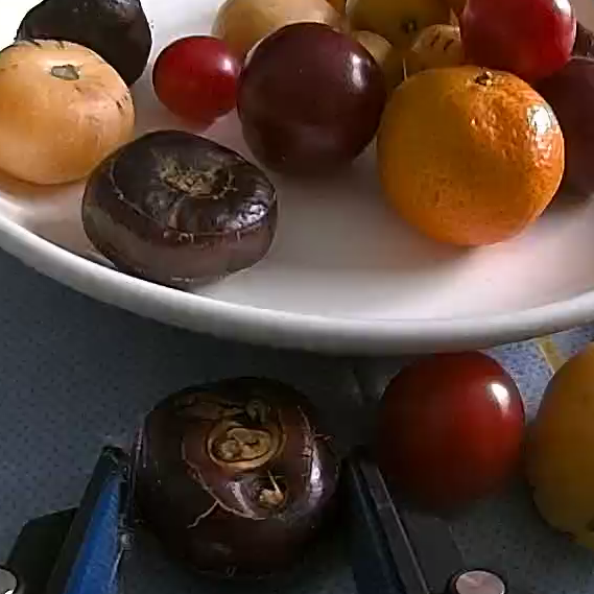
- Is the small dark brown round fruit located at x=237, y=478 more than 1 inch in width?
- yep
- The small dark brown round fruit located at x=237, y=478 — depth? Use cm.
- approximately 10.7 centimetres
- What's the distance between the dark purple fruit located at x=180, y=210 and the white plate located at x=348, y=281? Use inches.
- approximately 1.8 inches
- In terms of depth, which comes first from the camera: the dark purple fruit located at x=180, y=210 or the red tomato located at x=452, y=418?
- the red tomato
